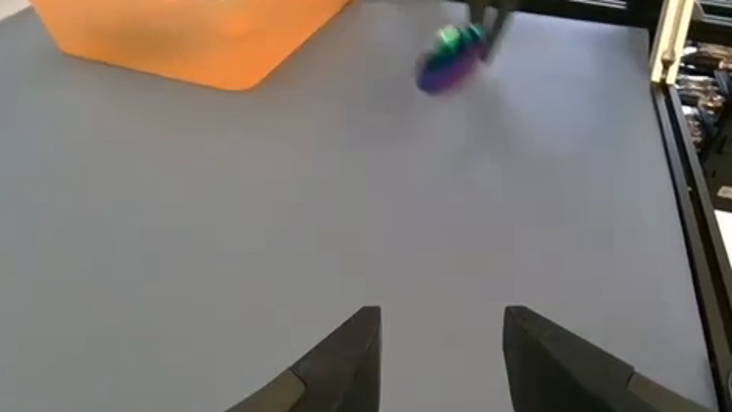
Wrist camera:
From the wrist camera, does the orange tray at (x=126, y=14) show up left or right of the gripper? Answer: Left.
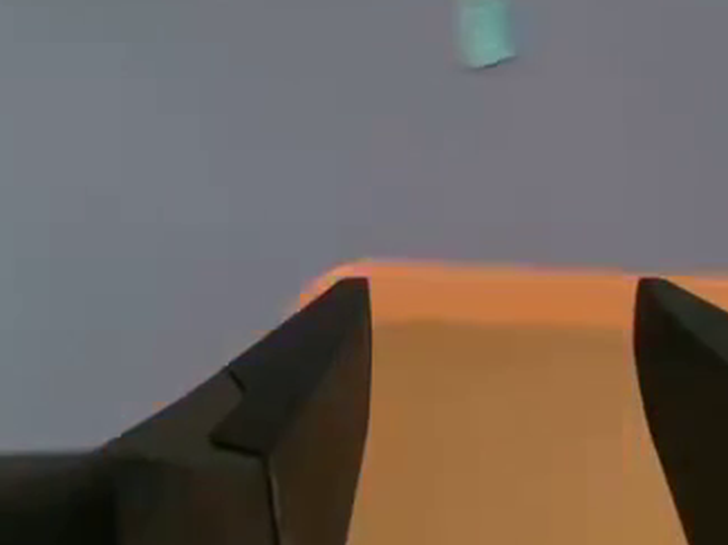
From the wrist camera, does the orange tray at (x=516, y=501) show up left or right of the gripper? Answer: Right.
